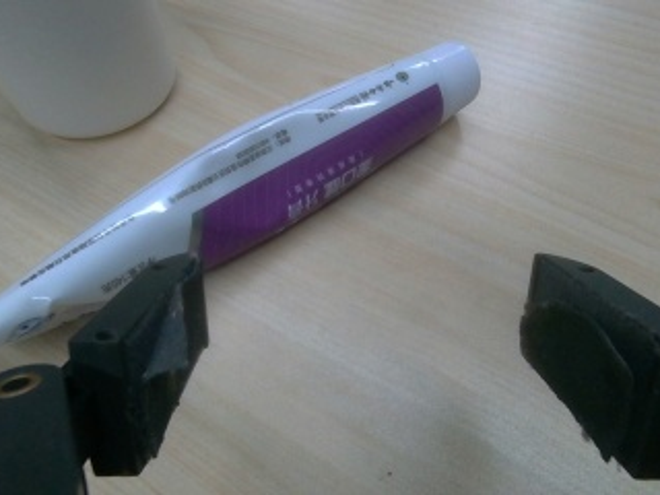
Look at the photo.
<question>Along the viewing direction, how far away is the tube located at (258,194)? Answer in m.</question>
<answer>0.146</answer>
<question>How far does the camera sit from the spot at (605,104)? Answer in m.</question>
<answer>0.197</answer>
<question>Guess how far the spot at (209,359) is from the lens. Answer in m.</question>
<answer>0.137</answer>
<question>When you look at this photo, can you tell me which of the two, the spot at (458,382) or the spot at (11,163), is positioned farther away from the camera that took it?</question>
<answer>spot at (11,163)</answer>
<question>Tell me the distance from the viewpoint to the spot at (372,326). Answer in m.</question>
<answer>0.142</answer>
<question>Camera-to-spot at (537,432) range? Answer in m.</question>
<answer>0.124</answer>
<question>Find the distance between the spot at (289,417) and the camera. Answer in m.</question>
<answer>0.128</answer>
